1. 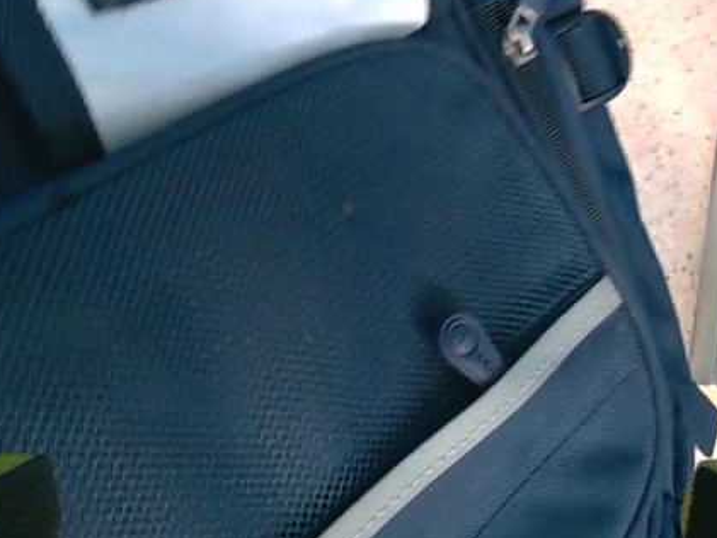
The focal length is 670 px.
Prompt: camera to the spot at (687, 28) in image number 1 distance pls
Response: 35.2 cm

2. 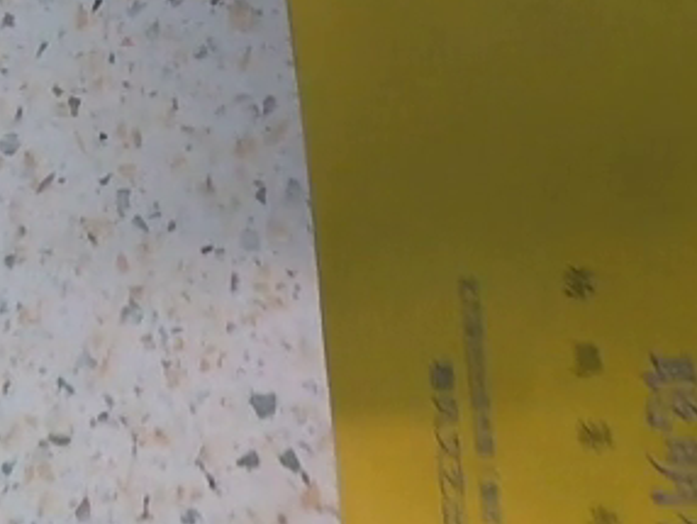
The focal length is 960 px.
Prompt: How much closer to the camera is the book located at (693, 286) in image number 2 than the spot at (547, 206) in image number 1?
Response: 9.8 cm

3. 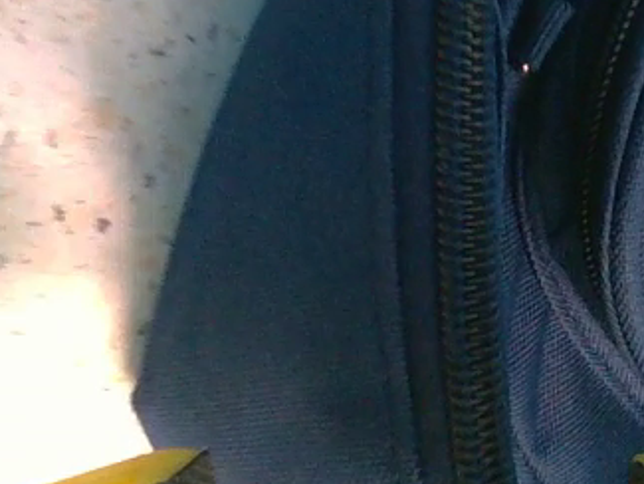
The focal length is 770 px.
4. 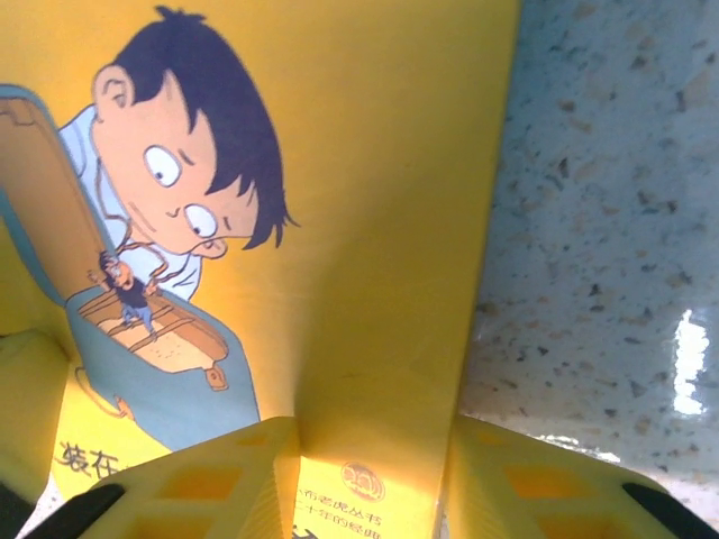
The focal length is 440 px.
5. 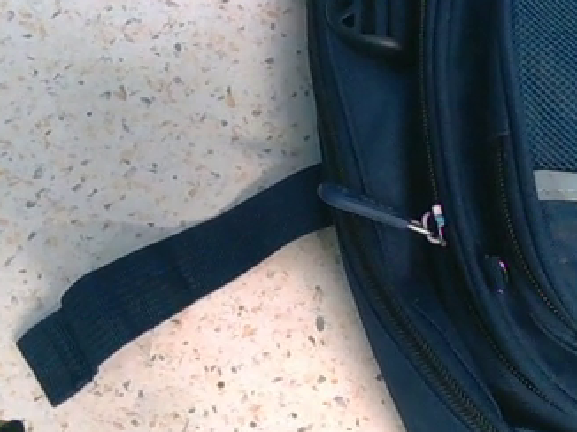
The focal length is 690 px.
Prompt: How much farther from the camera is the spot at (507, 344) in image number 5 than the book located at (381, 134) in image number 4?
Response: 13.3 cm

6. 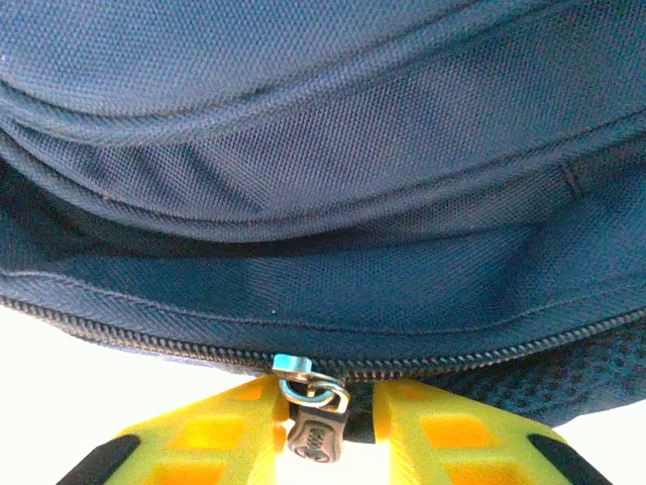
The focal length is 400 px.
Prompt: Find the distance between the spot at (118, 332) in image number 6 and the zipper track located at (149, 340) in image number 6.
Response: 0.6 cm

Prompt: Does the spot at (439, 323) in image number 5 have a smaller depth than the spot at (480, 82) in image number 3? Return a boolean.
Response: false

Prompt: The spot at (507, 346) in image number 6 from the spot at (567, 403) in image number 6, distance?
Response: 2.4 cm

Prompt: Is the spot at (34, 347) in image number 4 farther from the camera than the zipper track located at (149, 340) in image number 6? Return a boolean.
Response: true

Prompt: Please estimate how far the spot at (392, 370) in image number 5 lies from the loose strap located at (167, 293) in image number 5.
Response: 7.8 cm

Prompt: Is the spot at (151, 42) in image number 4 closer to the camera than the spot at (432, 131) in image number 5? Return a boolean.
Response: true

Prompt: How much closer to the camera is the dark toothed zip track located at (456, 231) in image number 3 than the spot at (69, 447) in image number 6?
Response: 4.6 cm

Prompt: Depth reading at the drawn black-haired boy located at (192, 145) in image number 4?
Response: 8.0 cm

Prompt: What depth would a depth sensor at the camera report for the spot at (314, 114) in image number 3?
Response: 10.1 cm

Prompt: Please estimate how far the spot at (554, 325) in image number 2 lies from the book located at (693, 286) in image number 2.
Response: 1.5 cm

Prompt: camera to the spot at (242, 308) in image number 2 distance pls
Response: 13.8 cm

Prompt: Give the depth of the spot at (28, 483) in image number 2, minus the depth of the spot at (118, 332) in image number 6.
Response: 8.5 cm

